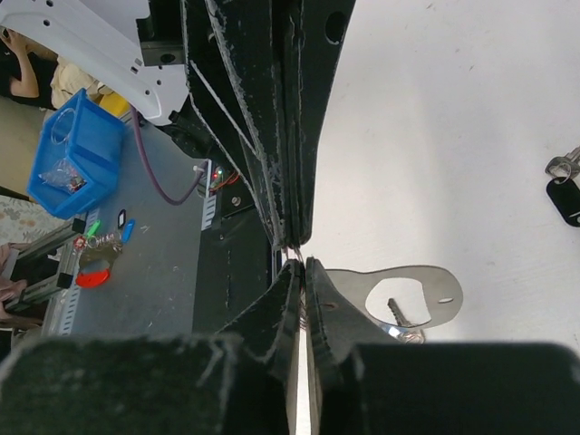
Depth of the blue bin at (77, 149) from the viewer?
79.9 cm

How far away from the viewer does point (169, 205) sit?
69.9 cm

Which lies at the greater depth: point (91, 197) or point (236, 91)?
Point (91, 197)

What is the depth value of point (421, 276)?
38.5 cm

What's the camera's distance to point (541, 32)?
39.8 cm

What depth would a depth sensor at the camera report for point (90, 210)?
88.1 cm

Quick one: depth of point (6, 190)?
241.4 cm

